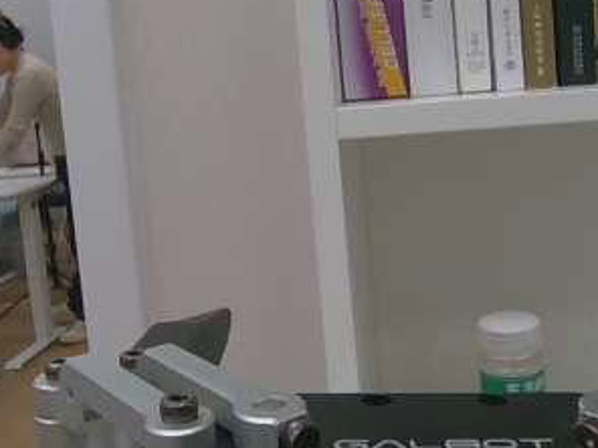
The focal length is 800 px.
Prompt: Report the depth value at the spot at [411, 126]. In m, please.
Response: 0.446

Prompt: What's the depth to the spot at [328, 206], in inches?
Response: 18.0

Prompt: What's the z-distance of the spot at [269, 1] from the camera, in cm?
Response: 67.7

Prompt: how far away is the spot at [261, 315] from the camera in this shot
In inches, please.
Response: 28.9

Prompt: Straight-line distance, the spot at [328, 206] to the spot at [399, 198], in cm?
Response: 24.6

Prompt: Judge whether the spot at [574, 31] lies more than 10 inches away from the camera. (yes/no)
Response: Yes.

